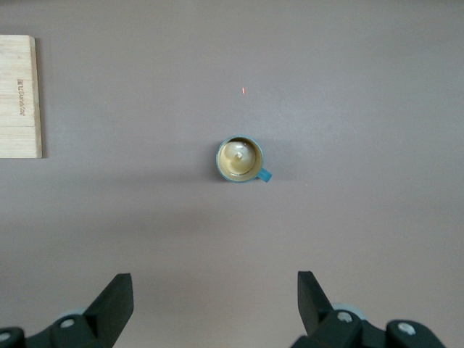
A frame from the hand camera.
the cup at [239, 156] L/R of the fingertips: right
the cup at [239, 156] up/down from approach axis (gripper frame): up by 5 cm
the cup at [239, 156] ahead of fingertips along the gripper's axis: 41 cm
